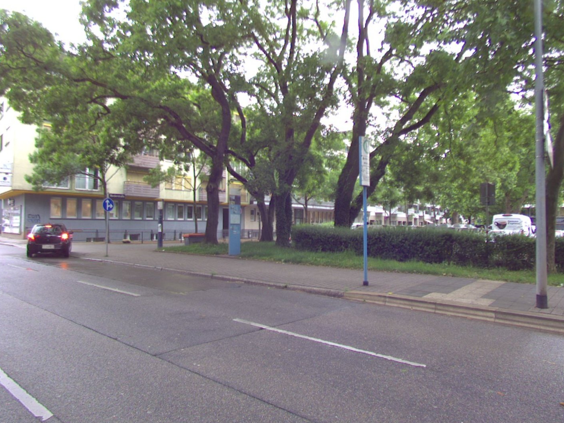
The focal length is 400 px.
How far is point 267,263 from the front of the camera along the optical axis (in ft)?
46.9

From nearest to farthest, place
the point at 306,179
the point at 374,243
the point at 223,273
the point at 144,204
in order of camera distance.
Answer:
the point at 223,273
the point at 374,243
the point at 306,179
the point at 144,204

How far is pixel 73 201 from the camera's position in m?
34.8

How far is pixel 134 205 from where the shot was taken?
39.3 metres

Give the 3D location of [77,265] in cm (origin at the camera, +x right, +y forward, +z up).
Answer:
(-776, 1499, -199)

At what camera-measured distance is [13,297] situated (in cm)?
764

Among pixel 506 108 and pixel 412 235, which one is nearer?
pixel 506 108

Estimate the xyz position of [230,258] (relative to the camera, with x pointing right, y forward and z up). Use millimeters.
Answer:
(-2047, 15852, -1822)

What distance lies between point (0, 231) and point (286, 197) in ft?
113

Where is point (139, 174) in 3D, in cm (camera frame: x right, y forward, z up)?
(-1411, 3901, 358)

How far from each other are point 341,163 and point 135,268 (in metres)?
12.1

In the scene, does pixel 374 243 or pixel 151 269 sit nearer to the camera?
pixel 151 269

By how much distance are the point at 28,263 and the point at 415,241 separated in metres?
14.5

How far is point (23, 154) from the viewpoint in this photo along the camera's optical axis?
101ft

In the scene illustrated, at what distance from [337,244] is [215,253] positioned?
5.24 metres

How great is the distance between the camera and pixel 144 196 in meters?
38.4

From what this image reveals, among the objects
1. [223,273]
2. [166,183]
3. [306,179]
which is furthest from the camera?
[166,183]

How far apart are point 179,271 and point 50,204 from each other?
26217 millimetres

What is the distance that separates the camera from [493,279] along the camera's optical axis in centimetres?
995

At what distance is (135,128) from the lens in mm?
23811

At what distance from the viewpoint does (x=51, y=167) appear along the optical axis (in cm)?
2488

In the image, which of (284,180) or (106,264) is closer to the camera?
(106,264)

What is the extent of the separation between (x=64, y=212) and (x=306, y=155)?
1008 inches
